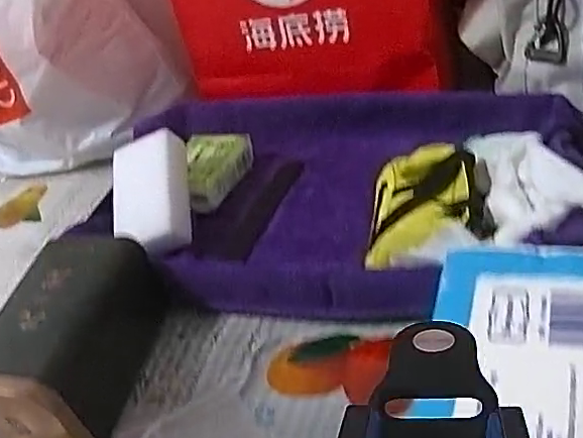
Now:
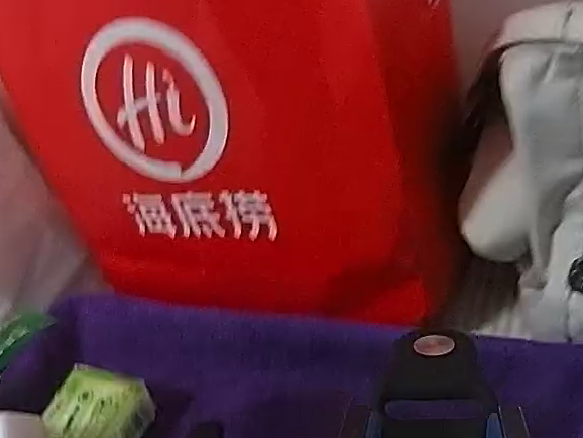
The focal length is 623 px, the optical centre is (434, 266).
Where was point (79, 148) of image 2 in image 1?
out of view
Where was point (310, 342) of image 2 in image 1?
[365, 107]
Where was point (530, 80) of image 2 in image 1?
out of view
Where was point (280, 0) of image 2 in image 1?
out of view
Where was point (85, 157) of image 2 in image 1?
out of view
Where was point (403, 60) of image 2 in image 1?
out of view
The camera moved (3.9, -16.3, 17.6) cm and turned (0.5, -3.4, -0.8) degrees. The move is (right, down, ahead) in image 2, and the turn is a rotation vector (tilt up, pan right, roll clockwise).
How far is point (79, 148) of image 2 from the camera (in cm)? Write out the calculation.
In image 1: out of view, so can't triangulate
Depth ≈ 29.1 cm
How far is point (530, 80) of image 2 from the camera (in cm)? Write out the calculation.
In image 1: out of view, so can't triangulate
Depth ≈ 24.6 cm
